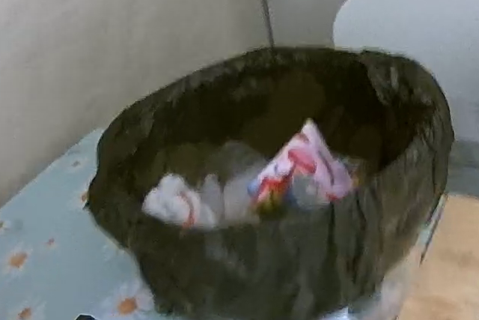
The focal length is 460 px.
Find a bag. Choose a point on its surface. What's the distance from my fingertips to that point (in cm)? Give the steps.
Where the fingertips would meet: pixel (290, 317), depth ≈ 12.9 cm
Bag: pixel (281, 272), depth ≈ 25.7 cm
Forward = object depth − fingertip depth = 25.7 − 12.9 = 12.8 cm
Right of the fingertips ≈ -0.4 cm
Down from the fingertips ≈ 1.0 cm
Total distance = √(forward² + right² + down²) = √(12.8² + (-0.4)² + 1.0²) = 12.8 cm
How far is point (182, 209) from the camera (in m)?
0.370
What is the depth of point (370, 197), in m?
0.245
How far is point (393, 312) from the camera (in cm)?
37.3
